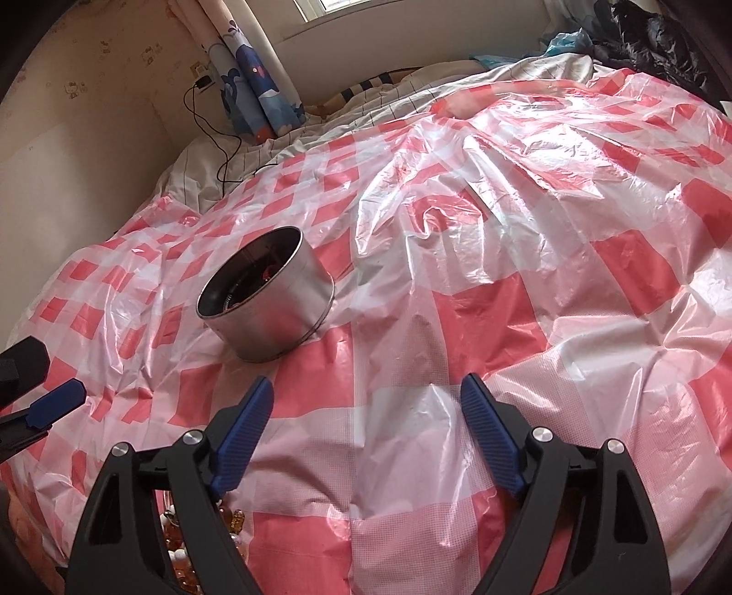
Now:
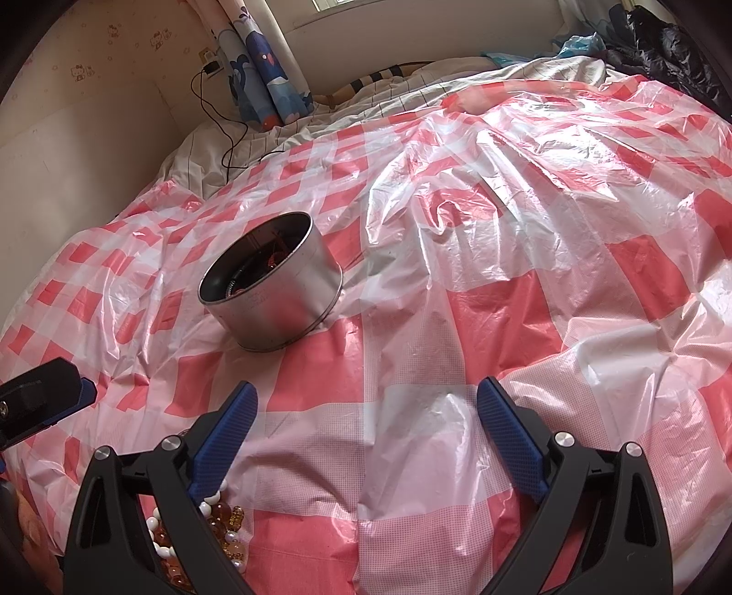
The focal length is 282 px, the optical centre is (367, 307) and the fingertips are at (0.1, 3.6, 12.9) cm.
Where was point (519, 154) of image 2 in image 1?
[504, 158]
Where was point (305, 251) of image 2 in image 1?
[296, 264]
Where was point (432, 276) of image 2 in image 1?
[415, 281]
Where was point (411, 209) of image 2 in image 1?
[399, 218]
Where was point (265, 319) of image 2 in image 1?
[261, 330]
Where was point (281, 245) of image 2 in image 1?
[274, 258]
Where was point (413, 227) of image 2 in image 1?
[400, 235]
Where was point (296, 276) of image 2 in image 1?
[288, 288]
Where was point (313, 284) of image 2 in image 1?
[305, 296]
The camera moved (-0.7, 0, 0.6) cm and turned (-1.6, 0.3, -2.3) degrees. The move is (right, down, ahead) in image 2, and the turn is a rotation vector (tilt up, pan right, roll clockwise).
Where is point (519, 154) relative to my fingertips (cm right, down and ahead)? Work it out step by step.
Same point in image 1: (504, 158)
Lens distortion: too large to triangulate
Depth by eye ≈ 20.6 cm
Right of the camera ≈ 14.1 cm
Down from the camera ≈ -14.2 cm
From the fingertips = (right, down, depth) - fingertips = (14.1, -14.2, 20.6) - (0.1, 3.6, 12.9) = (14.0, -17.8, 7.7) cm
Between the fingers? no
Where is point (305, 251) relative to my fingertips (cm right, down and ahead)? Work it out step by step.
Same point in image 1: (296, 264)
Lens distortion: small
With the camera's turn undone = (296, 264) rotated by (1.6, -0.3, 2.3) degrees = (296, 253)
Parallax in x = 296 - 305 = -9 px, too small to triangulate
Depth by eye ≈ 16.2 cm
Right of the camera ≈ -3.7 cm
Down from the camera ≈ -3.3 cm
From the fingertips = (right, down, depth) - fingertips = (-3.7, -3.3, 16.2) - (0.1, 3.6, 12.9) = (-3.8, -6.9, 3.3) cm
Between the fingers? no
